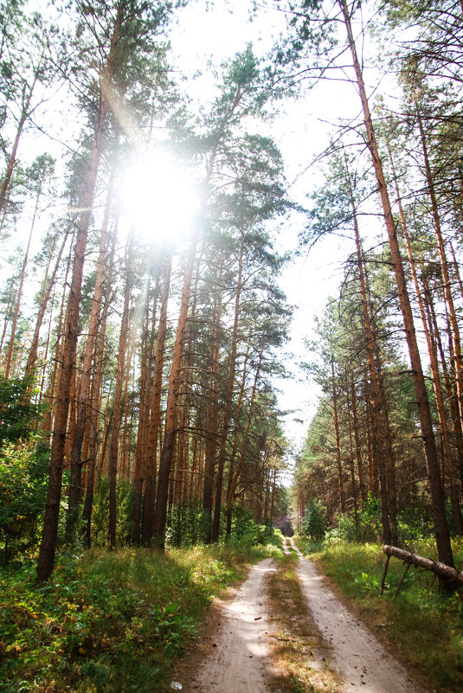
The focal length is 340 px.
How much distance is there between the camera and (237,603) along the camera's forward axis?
7.47 metres

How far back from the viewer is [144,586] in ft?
20.5

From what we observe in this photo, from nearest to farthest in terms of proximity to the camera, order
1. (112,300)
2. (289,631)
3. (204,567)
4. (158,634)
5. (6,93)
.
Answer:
(158,634)
(289,631)
(6,93)
(204,567)
(112,300)

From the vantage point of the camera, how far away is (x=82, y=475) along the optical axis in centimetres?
1895

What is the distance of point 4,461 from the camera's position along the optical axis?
8297 mm

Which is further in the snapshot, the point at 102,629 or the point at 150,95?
the point at 150,95

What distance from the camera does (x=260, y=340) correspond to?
16094 millimetres

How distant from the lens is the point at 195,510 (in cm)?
1770

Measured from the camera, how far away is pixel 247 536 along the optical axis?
1934cm

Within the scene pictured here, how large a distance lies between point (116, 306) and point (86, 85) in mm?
10767

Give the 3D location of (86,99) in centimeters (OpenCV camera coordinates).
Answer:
(-285, -485, 672)

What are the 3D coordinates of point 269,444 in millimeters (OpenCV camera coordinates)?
(2333, 5993, 21016)

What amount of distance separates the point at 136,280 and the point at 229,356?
5.80m

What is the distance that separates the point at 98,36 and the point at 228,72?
492 centimetres

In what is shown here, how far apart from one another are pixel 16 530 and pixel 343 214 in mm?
10723

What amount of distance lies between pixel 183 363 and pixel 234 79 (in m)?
11.6

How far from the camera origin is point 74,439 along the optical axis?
10656mm

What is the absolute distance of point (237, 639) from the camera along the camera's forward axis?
5.44 metres

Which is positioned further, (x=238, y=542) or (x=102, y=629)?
(x=238, y=542)

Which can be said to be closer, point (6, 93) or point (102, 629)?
point (102, 629)

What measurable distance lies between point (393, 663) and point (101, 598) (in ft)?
13.6

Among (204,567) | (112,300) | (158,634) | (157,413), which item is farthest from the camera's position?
(112,300)

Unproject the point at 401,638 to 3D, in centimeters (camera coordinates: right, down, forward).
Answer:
(258, 443, 520)
